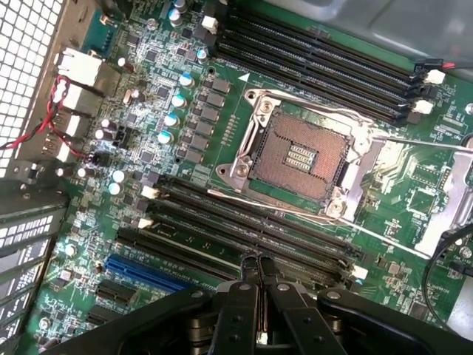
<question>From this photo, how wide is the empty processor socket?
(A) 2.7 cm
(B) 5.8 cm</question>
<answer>(B) 5.8 cm</answer>
